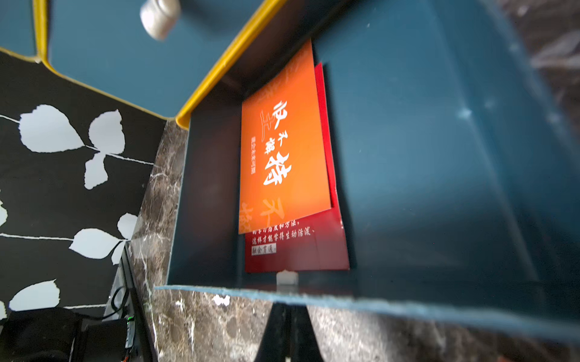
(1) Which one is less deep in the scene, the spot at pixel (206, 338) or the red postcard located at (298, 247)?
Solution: That's the red postcard located at (298, 247).
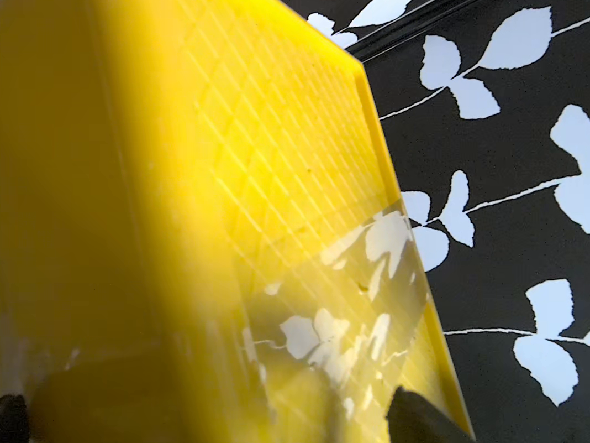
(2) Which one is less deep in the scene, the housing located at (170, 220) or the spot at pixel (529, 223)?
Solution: That's the housing located at (170, 220).
